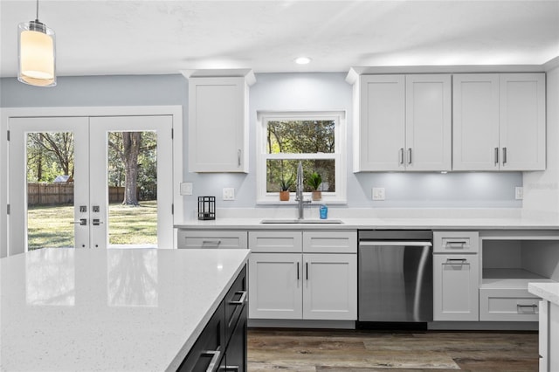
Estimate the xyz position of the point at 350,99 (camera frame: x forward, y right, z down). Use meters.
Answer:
(3.61, 0.71, -0.86)

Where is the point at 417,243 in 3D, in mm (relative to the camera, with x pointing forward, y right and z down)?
(2934, 1122, 464)

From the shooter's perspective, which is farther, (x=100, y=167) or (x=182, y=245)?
(x=100, y=167)

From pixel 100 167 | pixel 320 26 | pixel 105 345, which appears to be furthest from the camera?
pixel 100 167

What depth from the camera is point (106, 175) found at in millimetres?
3666

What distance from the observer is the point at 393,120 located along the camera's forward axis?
3252 mm

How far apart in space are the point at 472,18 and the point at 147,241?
134 inches

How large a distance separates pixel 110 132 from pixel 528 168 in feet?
13.1

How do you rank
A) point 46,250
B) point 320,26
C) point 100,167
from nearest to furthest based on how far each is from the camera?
point 46,250, point 320,26, point 100,167

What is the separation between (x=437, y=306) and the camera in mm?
2943

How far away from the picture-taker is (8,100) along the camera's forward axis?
3740 mm

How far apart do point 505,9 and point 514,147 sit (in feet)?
4.40

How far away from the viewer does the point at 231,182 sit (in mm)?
3643

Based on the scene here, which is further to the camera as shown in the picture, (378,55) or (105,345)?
(378,55)

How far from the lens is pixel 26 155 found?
373cm

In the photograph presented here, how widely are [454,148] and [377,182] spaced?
0.75 m

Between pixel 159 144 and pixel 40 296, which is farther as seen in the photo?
pixel 159 144

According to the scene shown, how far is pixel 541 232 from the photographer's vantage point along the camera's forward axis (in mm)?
2941

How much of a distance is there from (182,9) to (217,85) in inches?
38.1

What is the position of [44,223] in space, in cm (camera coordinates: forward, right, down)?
(373, -243, 39)

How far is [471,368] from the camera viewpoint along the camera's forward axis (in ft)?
7.93

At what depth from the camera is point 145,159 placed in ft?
12.0

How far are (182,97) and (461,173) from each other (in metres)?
2.87
